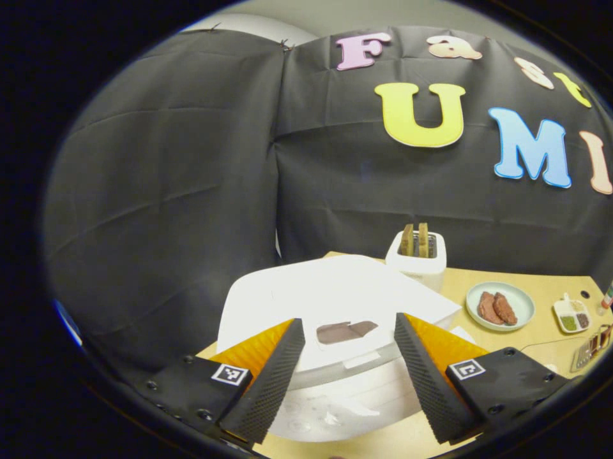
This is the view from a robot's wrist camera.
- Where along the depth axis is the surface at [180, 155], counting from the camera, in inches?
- 25.4 in
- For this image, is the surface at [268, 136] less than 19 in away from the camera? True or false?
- False
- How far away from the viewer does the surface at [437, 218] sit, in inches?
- 24.9 in
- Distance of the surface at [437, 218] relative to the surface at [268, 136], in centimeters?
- 90.8 cm
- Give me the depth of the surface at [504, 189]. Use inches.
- 17.0 in
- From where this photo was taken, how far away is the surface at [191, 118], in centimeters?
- 62.6 cm
